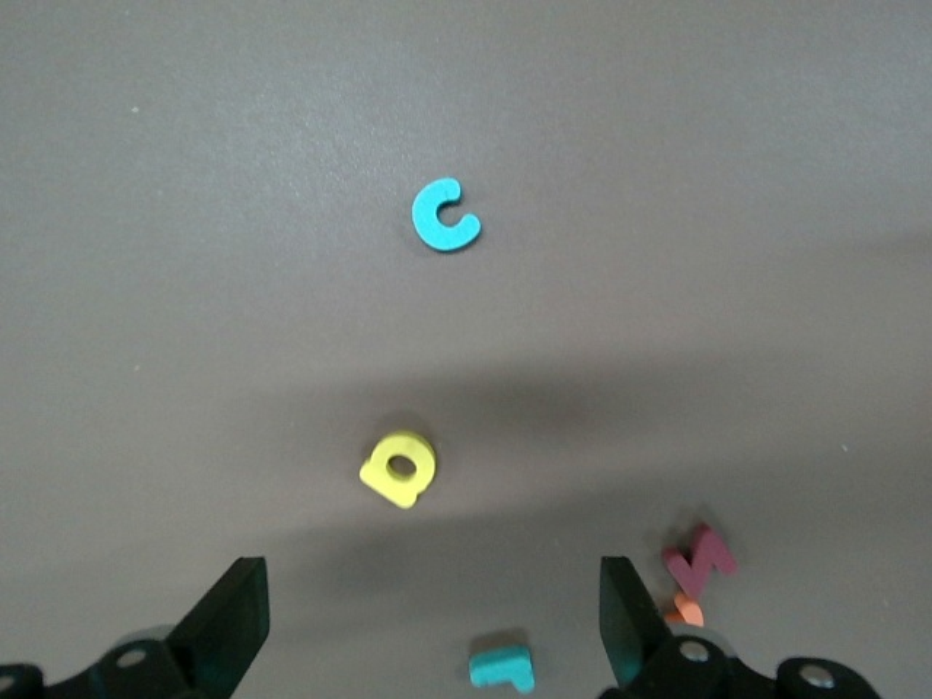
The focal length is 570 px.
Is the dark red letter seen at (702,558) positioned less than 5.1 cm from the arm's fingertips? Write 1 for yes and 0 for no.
0
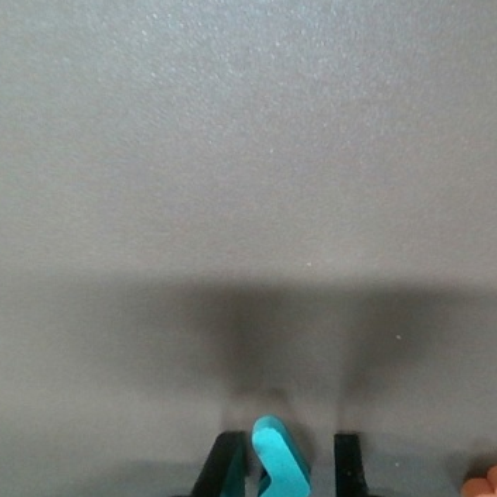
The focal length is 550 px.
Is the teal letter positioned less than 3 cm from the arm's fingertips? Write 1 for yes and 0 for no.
1
